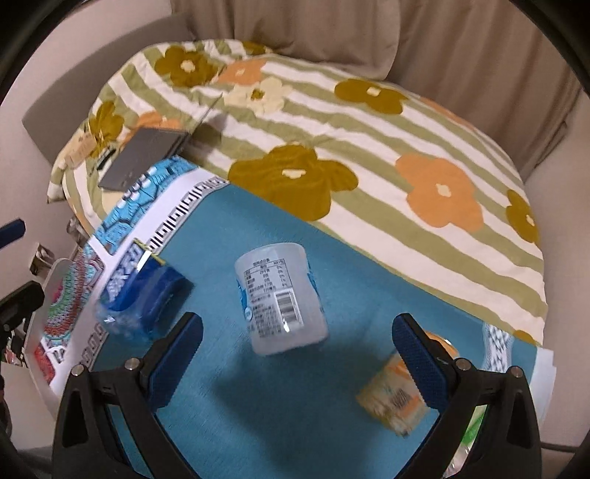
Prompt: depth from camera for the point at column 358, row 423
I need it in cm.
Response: 15 centimeters.

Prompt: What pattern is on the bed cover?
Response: Stripes with large flowers

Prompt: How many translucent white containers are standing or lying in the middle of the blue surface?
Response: One

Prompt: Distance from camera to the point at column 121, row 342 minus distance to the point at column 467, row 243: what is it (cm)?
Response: -26 centimeters.

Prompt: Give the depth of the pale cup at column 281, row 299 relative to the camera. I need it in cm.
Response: 13 centimeters.

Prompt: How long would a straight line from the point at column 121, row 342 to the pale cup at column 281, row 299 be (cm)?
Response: 19 centimeters.

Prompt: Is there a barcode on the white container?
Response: Yes, there is

